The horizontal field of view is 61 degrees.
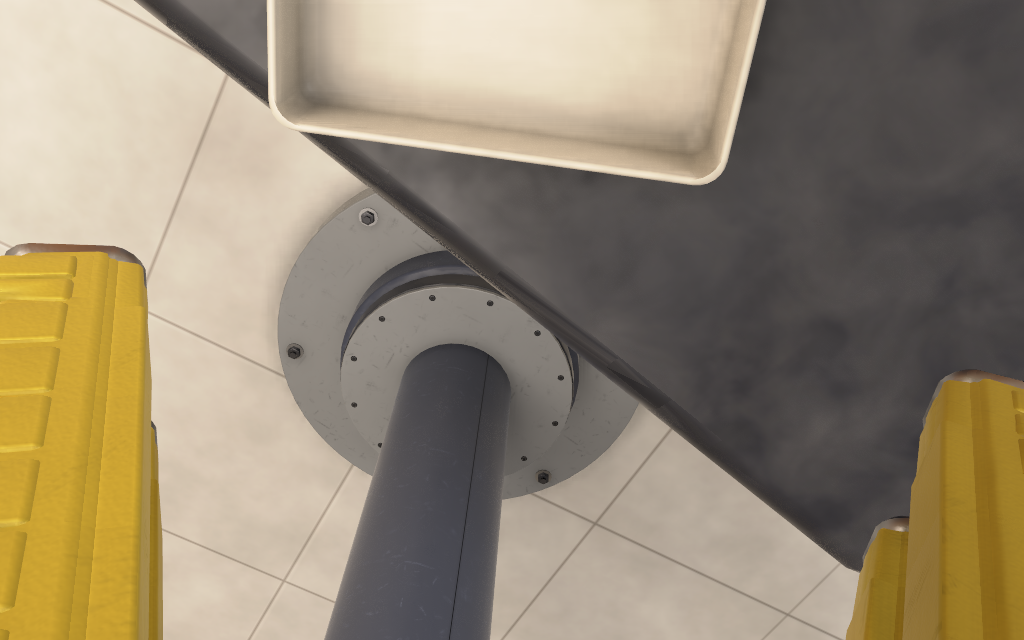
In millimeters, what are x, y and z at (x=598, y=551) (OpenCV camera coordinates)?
(147, 395, 1483)

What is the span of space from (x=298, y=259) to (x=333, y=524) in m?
0.517

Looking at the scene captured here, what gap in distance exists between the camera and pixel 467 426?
98.9 cm

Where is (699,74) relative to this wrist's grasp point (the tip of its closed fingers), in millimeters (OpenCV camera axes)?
(65, -106, 170)

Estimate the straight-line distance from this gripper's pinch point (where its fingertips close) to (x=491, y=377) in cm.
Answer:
96.2

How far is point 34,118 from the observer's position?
116.8 centimetres

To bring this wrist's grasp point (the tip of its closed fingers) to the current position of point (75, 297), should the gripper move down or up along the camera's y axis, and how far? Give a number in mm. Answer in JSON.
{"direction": "up", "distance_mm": 20}

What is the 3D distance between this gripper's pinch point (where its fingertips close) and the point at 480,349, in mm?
999

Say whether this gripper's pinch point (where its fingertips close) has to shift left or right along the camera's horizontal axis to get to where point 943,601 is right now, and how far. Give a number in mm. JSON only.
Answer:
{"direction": "right", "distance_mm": 41}

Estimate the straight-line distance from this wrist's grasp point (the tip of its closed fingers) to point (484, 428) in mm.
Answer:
869

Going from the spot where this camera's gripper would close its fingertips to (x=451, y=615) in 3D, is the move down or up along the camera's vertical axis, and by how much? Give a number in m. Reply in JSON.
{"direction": "down", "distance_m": 0.239}

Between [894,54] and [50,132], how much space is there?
1160 millimetres

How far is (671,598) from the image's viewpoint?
1.526 meters

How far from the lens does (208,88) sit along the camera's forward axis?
3.734 ft

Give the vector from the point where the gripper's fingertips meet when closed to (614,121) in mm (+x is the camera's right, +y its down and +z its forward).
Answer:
(36, -91, 181)

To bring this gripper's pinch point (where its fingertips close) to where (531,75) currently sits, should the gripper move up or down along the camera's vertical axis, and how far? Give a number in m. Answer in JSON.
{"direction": "up", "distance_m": 0.107}

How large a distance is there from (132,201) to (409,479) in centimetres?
62.8

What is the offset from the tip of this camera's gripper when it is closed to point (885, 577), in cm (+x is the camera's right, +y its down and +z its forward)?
(5.6, 2.4, -0.9)

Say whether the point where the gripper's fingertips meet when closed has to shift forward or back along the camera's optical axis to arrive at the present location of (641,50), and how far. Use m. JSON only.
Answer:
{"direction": "forward", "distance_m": 0.168}

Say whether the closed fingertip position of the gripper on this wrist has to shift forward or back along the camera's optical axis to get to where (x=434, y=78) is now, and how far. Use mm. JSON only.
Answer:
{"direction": "forward", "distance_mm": 179}
